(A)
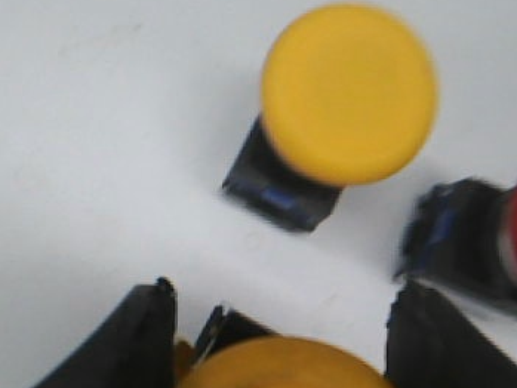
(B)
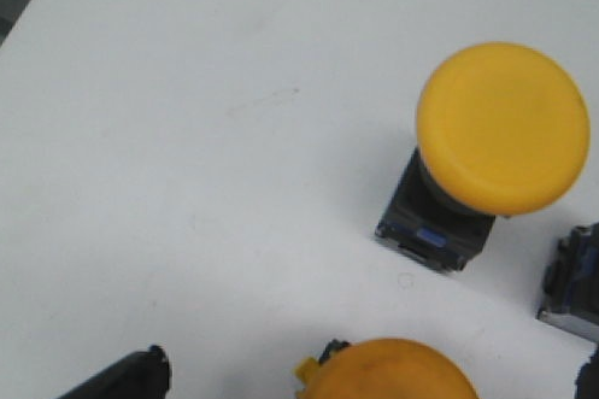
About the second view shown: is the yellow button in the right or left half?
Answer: right
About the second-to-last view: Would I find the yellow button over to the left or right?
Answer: right
